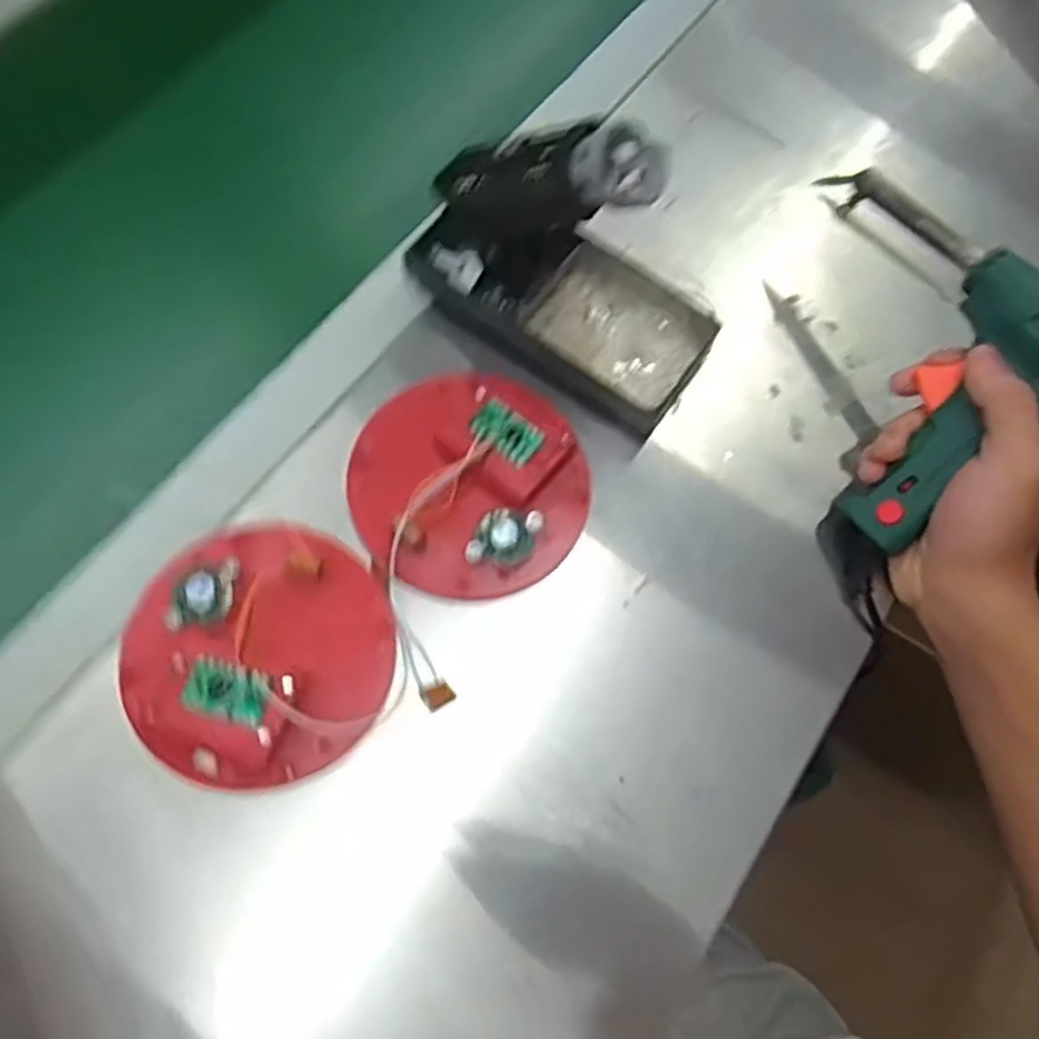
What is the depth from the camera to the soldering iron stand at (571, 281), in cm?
41.0
